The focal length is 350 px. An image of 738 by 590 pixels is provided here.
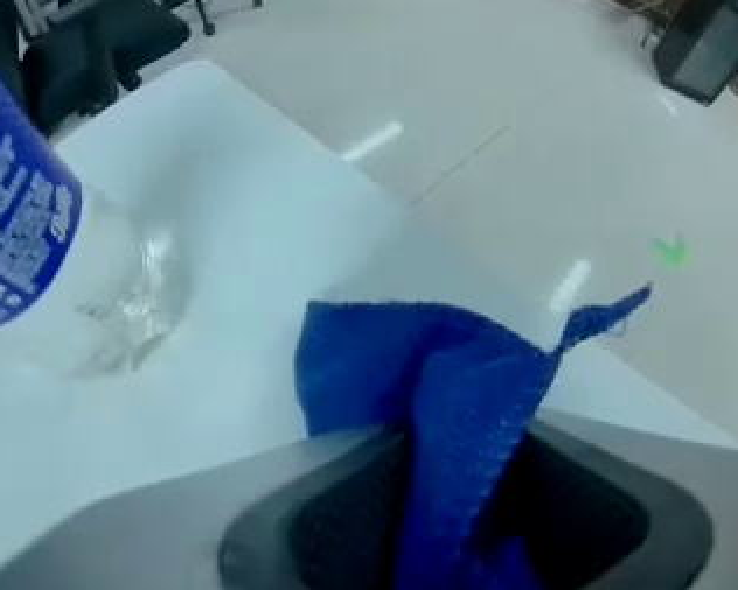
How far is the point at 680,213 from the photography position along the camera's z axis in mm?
1038

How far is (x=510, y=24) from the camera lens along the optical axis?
1.54 metres

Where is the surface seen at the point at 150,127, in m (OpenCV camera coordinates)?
(-0.142, -0.098, 0.196)

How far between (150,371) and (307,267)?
79 millimetres

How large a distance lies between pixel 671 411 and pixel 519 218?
1.03 meters

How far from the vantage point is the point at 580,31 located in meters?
1.55

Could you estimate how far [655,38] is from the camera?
5.238ft

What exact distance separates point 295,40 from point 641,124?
1752 millimetres

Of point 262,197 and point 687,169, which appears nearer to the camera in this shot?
point 262,197

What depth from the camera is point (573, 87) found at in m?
1.32

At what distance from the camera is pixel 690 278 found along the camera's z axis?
93.5 centimetres

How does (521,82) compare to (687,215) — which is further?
(521,82)

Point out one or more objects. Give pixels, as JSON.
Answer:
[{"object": "blue cloth", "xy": [465, 458]}]

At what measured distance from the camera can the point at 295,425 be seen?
0.14 meters

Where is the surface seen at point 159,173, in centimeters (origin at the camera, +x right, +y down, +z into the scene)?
(-11.9, -6.2, 18.2)

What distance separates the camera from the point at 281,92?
1.30 m

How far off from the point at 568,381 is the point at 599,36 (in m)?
2.56

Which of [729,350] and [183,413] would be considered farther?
[729,350]
